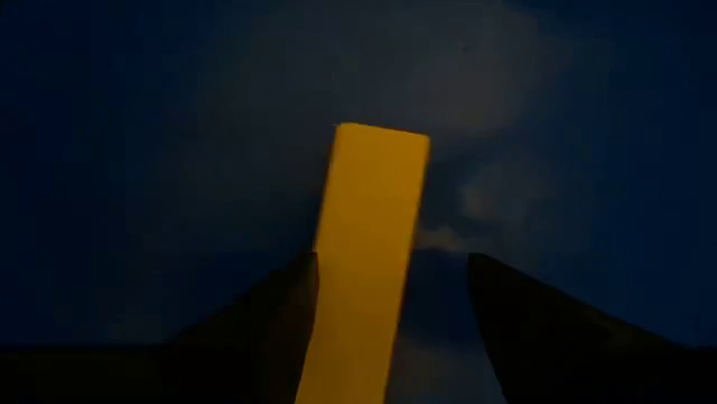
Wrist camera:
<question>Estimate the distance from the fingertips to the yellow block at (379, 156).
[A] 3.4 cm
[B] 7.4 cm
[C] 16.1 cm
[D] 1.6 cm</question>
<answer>A</answer>
